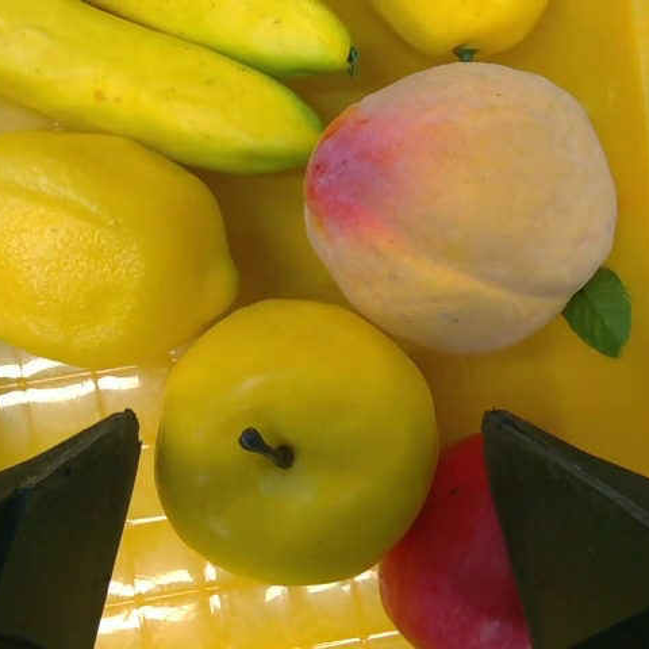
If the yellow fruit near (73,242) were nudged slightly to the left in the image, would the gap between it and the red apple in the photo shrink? no
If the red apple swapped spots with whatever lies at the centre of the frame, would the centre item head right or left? right
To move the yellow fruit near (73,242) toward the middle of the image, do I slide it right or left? right
